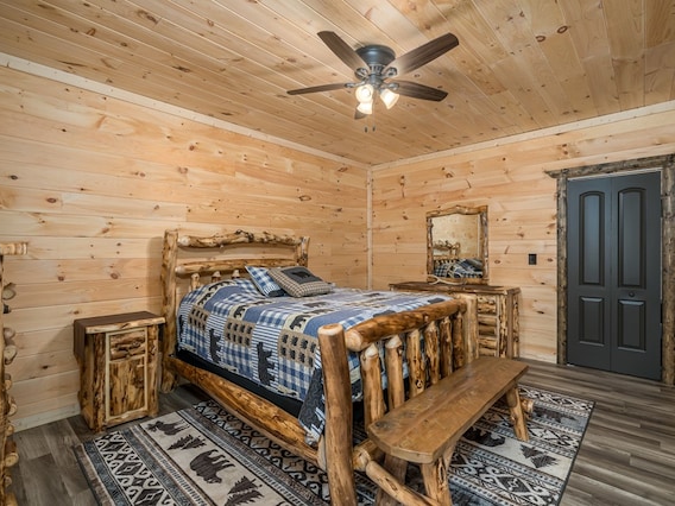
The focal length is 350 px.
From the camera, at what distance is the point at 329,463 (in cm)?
157

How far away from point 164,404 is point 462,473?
2.28m

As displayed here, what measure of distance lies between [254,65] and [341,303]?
1.81 meters

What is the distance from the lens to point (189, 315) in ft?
9.62

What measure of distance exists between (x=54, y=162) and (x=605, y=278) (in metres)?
4.90

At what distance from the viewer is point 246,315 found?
7.79 feet

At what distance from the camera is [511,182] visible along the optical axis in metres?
4.04

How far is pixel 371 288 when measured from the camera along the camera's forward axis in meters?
5.33

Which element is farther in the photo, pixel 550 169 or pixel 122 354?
pixel 550 169

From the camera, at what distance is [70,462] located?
2068mm

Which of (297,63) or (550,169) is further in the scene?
(550,169)

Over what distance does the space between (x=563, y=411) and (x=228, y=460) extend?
239 centimetres

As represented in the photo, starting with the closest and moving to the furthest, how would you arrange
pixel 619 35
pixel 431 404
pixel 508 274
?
pixel 431 404 < pixel 619 35 < pixel 508 274

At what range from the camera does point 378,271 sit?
5.27 metres

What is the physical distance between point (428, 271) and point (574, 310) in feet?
5.53

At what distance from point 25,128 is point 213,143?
142cm

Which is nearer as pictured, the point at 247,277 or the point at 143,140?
the point at 143,140

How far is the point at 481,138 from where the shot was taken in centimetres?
409

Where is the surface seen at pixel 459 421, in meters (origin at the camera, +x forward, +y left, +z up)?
(1.57, -0.55, -0.75)

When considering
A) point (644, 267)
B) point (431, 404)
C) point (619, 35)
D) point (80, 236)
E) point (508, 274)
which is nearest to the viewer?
point (431, 404)

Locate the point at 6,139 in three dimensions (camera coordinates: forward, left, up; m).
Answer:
(2.43, 2.25, 0.77)

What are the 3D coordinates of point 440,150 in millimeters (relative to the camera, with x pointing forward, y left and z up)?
(4560, -1332, 1331)

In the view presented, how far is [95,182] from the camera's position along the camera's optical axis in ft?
9.17
